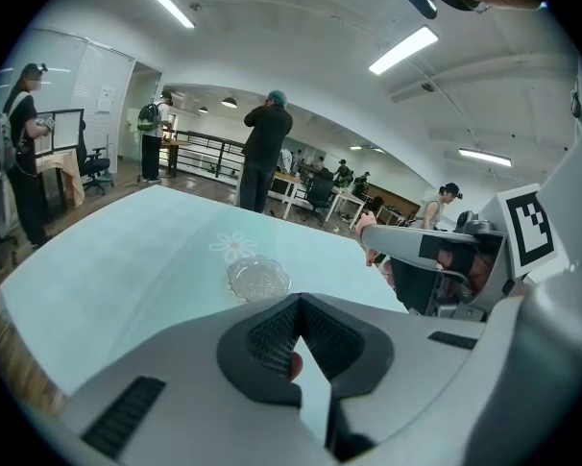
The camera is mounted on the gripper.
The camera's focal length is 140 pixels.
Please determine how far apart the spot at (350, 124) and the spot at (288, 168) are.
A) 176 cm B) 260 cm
A) 176 cm
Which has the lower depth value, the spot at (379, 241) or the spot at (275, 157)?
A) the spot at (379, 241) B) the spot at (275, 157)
A) the spot at (379, 241)
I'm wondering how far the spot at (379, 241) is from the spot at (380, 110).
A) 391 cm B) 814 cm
A) 391 cm
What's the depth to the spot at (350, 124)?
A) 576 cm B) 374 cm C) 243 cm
C) 243 cm
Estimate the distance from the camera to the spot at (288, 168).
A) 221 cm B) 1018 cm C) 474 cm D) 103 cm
A) 221 cm
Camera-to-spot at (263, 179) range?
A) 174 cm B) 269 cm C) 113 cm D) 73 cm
A) 174 cm
